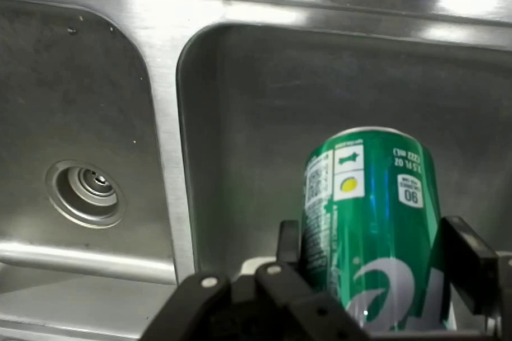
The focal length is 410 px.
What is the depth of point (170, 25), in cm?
30.0
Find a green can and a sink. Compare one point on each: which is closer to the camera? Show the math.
Green can: at (373, 191), depth ~ 14.5 cm
Sink: at (168, 128), depth ~ 35.2 cm
Comparison: 14.5 < 35.2
Closer to the camera: green can
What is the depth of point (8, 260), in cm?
62.3
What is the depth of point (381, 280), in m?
0.13
